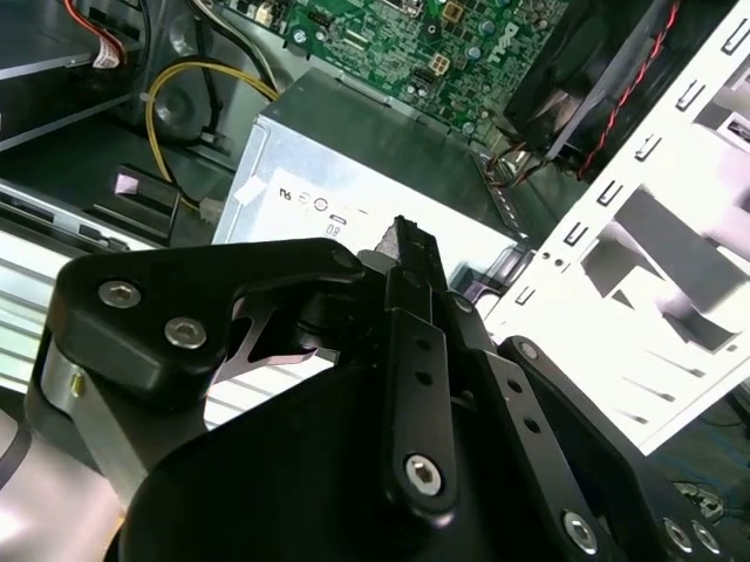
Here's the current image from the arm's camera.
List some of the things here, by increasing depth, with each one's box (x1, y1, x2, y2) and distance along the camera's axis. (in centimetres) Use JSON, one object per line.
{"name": "black cooling fan", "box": [505, 0, 736, 179], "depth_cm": 19.6}
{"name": "yellow cable", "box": [145, 61, 279, 211], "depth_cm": 28.6}
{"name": "green motherboard", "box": [225, 0, 568, 148], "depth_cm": 30.8}

